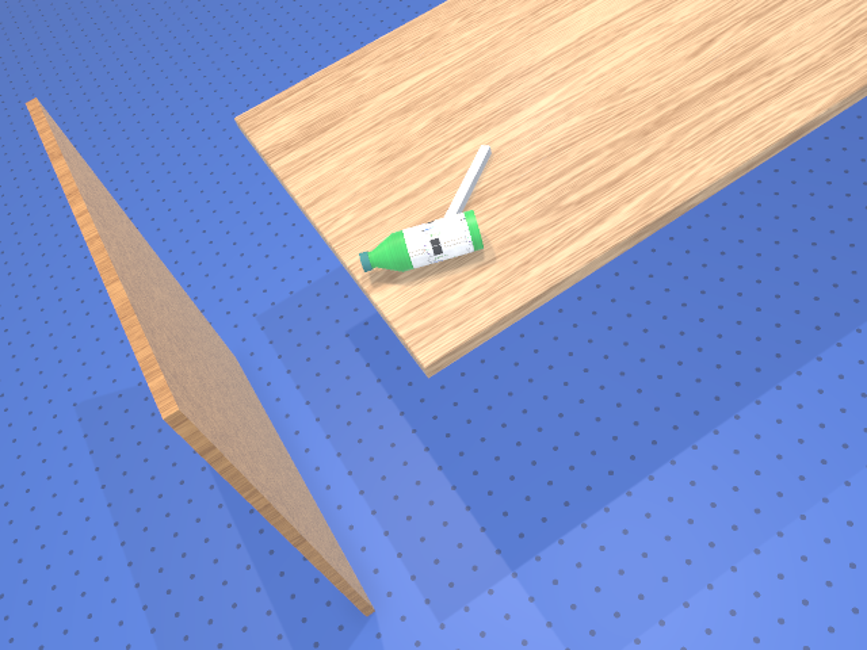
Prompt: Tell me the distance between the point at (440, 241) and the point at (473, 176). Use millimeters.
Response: 171 mm

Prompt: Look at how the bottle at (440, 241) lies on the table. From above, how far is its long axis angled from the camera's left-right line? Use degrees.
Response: 11 degrees

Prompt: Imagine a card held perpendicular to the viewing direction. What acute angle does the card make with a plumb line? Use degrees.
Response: 53 degrees

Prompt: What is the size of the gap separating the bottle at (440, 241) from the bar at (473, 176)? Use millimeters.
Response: 12 mm

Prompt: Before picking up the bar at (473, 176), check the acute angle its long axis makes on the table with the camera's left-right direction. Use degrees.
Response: 67 degrees

